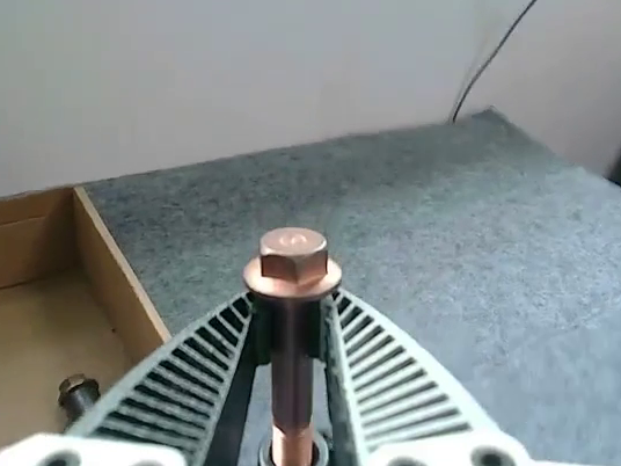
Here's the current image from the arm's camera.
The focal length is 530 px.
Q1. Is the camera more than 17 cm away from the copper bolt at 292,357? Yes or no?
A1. No.

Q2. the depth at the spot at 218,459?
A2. 9 cm.

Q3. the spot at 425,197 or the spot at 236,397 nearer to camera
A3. The spot at 236,397.

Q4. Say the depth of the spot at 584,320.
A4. 41 cm.

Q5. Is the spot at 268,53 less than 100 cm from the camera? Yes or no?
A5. Yes.

